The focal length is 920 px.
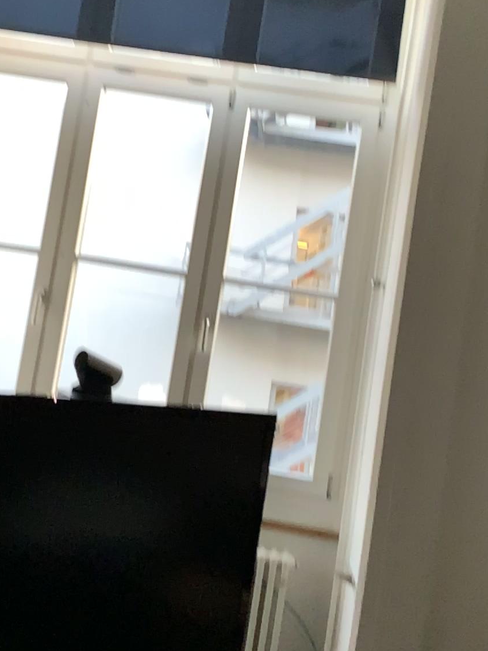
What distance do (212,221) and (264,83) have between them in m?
0.59

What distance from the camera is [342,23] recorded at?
3.49 metres

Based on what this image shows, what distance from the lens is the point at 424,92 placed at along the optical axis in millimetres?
3240

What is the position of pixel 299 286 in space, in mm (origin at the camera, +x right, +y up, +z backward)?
(225, 160, -3733)

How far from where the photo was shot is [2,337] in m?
3.69

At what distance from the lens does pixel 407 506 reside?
315 centimetres

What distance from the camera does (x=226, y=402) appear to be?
148 inches

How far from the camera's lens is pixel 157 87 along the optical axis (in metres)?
3.69

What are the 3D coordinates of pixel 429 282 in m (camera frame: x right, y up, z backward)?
(0.63, 0.15, -3.16)

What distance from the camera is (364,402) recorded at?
349 centimetres

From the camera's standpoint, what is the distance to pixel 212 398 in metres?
3.75

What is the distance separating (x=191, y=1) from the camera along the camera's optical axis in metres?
3.53

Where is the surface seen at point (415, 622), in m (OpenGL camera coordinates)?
(0.57, -0.97, -3.16)
